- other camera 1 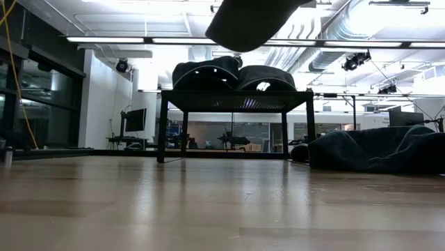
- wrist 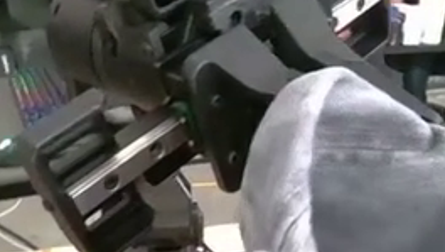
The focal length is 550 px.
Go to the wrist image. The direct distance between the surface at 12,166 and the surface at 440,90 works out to 143.6 inches.
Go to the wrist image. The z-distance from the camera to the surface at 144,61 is 8.6 inches.
